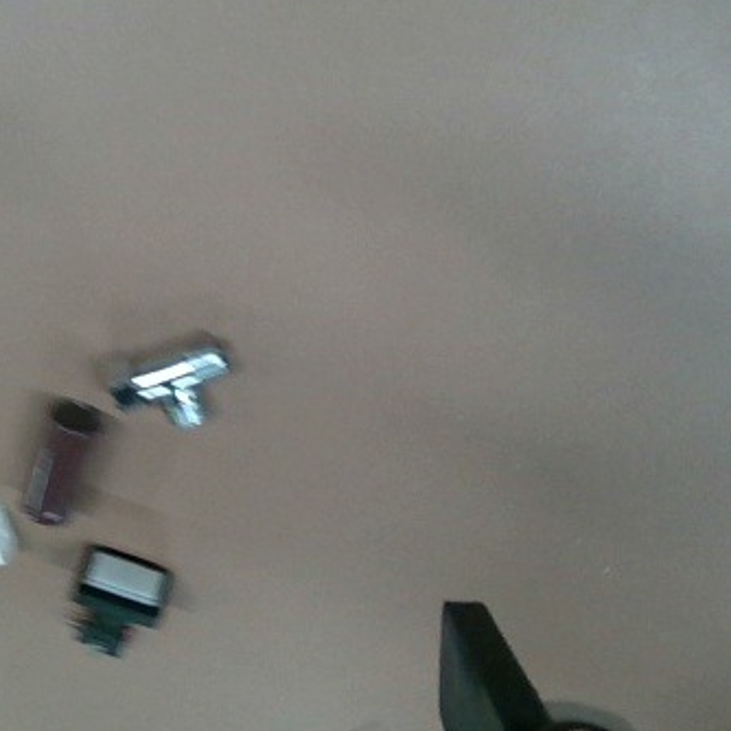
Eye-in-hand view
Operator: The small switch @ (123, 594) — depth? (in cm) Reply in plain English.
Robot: About 45.7 cm.
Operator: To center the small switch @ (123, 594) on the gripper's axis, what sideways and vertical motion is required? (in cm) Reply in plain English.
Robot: The gripper should go 5.5 cm left and 10.8 cm down.
